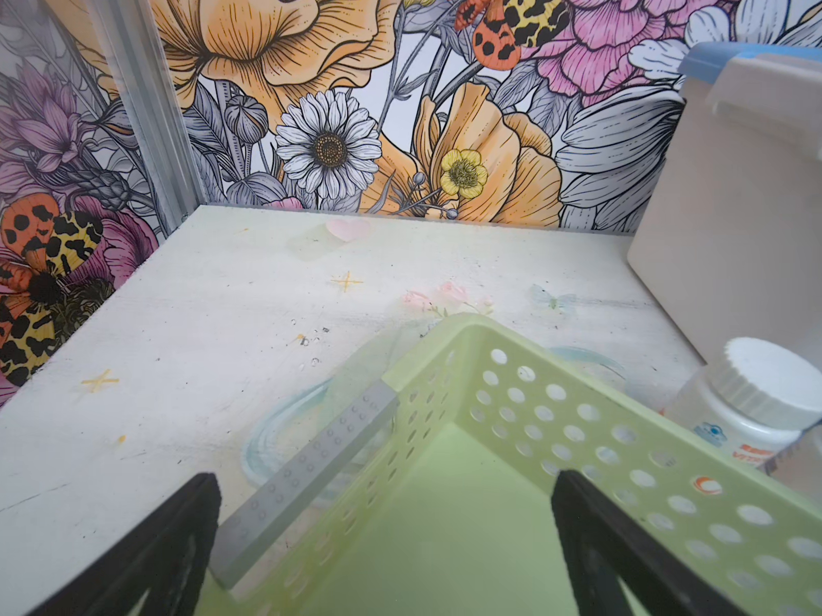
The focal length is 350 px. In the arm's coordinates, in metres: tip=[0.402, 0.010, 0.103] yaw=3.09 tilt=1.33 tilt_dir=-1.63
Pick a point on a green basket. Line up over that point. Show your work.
Green basket: pixel (436, 537)
Where the gripper would land: (380, 586)
Offset right in the picture ≈ 0.028 m
Offset up in the picture ≈ 0.018 m
Picture right, in the arm's axes = (cos(yaw), sin(yaw)) = (cos(3.09), sin(3.09)) = (-0.999, 0.052)
Picture up, in the arm's axes = (-sin(yaw), cos(yaw)) = (-0.052, -0.999)
Move = offset right · picture right + offset up · picture up = 0.028 · (-0.999, 0.052) + 0.018 · (-0.052, -0.999) = (-0.029, -0.017) m
Goal = tip + move = (0.402, 0.010) + (-0.029, -0.017) = (0.373, -0.007) m
Length of the move = √((-0.029)² + (-0.017)²) = 0.034 m
Lined up before the move (within 0.02 m)? 0.034 ≥ 0.02, so no
